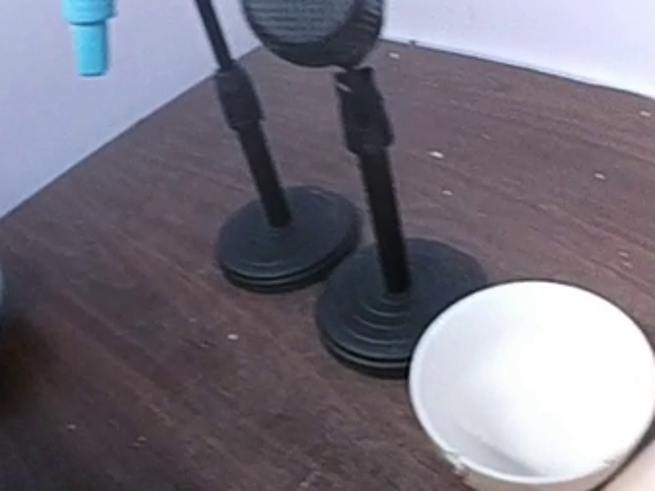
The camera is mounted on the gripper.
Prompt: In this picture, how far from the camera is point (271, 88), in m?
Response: Point (271, 88) sits about 0.725 m away.

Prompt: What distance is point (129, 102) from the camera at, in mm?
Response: The camera is 785 mm from point (129, 102).

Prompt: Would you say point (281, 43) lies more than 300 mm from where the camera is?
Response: nope

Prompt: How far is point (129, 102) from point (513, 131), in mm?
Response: About 470 mm apart.

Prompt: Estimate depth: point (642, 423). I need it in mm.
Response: 261 mm, roughly.

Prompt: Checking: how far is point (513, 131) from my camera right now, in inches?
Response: Depth: 22.0 in.

